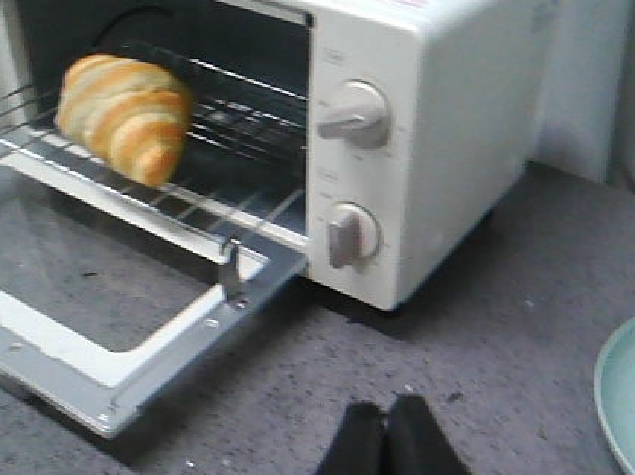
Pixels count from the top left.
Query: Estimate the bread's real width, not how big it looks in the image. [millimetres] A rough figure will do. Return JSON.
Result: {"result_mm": 83}
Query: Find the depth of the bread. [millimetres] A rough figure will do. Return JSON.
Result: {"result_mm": 471}
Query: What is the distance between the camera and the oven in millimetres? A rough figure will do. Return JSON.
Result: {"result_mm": 380}
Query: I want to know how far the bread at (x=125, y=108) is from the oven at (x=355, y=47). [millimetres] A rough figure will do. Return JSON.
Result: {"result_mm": 175}
